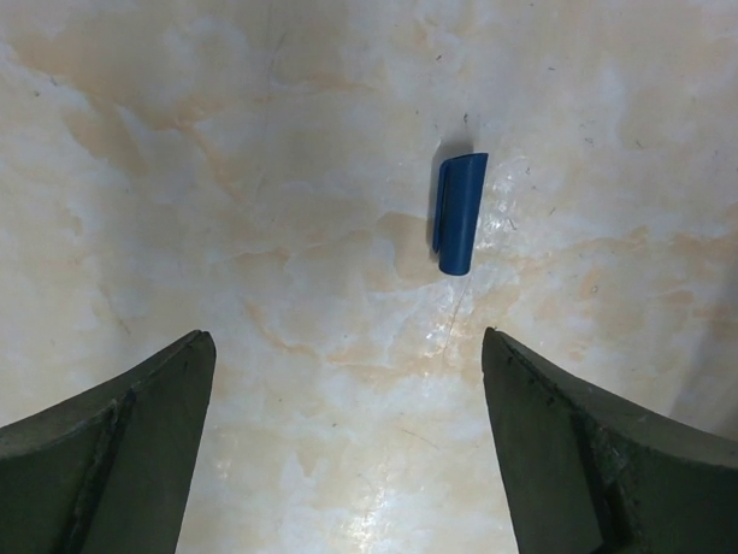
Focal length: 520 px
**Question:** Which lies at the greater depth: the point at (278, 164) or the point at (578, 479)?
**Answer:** Measured from the camera, the farther of the point at (278, 164) and the point at (578, 479) is the point at (278, 164).

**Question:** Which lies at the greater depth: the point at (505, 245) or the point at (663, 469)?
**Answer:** Measured from the camera, the farther of the point at (505, 245) and the point at (663, 469) is the point at (505, 245).

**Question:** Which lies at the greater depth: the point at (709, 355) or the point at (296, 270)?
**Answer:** Measured from the camera, the farther of the point at (709, 355) and the point at (296, 270) is the point at (709, 355).

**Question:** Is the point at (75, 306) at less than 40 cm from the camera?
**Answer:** Yes.

